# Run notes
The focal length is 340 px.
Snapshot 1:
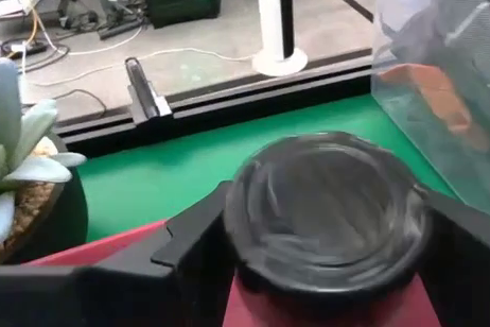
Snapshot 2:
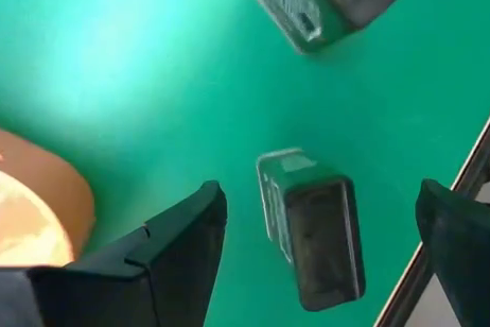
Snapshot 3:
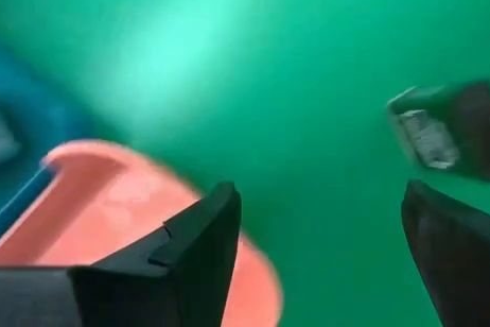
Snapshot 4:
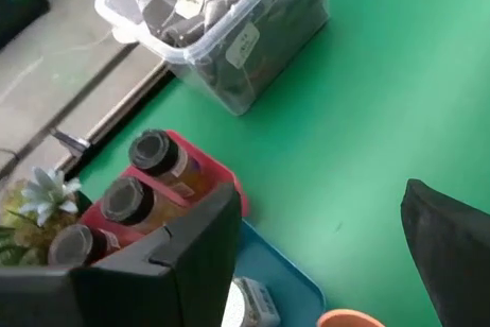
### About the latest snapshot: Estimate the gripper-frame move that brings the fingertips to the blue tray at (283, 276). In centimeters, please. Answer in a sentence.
In the end effector's own frame, reaching the blue tray at (283, 276) takes a move of 1.6 cm left, 20.1 cm down and 19.0 cm forward.

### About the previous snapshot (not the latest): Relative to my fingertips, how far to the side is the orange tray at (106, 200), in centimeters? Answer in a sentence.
The off-center distance of the orange tray at (106, 200) from the gripper centerline is 13.9 cm left.

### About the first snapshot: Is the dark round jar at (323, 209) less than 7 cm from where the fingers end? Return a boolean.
True

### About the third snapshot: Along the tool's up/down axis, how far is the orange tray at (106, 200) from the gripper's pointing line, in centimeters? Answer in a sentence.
In the end effector frame, the vertical misalignment between the approach axis and the orange tray at (106, 200) is 6.7 cm down.

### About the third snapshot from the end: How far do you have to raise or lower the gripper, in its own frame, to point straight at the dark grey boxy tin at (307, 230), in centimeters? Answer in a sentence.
The TCP, moving up or down in the tool frame to center on the dark grey boxy tin at (307, 230), needs to go 2.9 cm down.

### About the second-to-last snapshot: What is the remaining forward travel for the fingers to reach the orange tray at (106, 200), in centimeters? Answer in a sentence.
Along the gripper's pointing direction, the orange tray at (106, 200) lies ahead of the fingertips by 11.5 cm.

